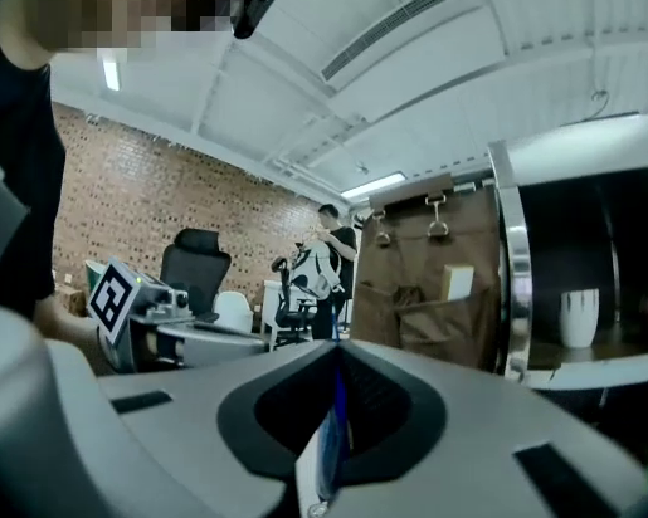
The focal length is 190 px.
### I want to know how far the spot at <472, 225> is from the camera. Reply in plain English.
The camera is separated from the spot at <472, 225> by 22.1 centimetres.

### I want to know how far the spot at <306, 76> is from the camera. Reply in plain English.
The camera is separated from the spot at <306, 76> by 143.1 centimetres.

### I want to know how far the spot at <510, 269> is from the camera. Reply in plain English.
The camera is separated from the spot at <510, 269> by 16.3 centimetres.

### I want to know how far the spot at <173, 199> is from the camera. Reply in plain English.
The camera is separated from the spot at <173, 199> by 211.3 centimetres.

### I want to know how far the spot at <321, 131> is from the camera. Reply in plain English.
The camera is separated from the spot at <321, 131> by 217.2 centimetres.

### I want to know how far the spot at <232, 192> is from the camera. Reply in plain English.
The camera is separated from the spot at <232, 192> by 261.9 centimetres.

